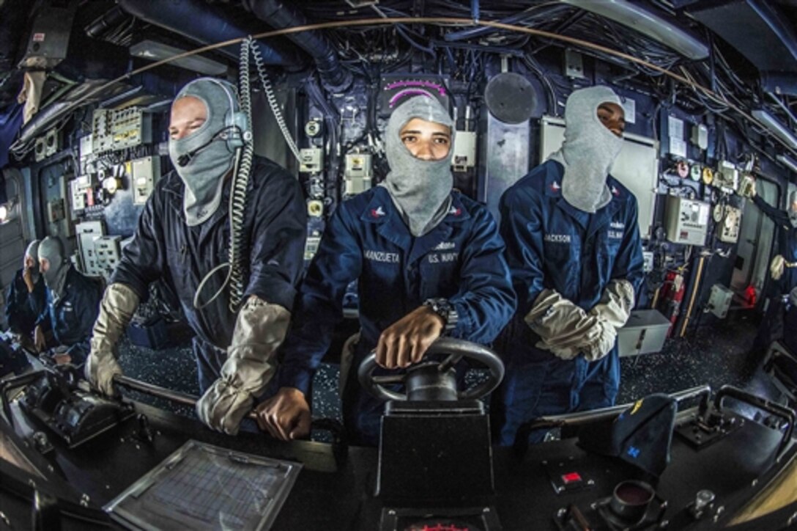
Which object, the navy blue cap at pixel (x=636, y=433) or the headset at pixel (x=229, y=128), has more distance to the camera? The headset
If I'm looking through this camera, how far away is the headset microphone at pixel (x=196, y=150)? 42.4 inches
I need to know: is the tan work glove at pixel (x=244, y=366) nearer the camera than pixel (x=719, y=259) is? Yes
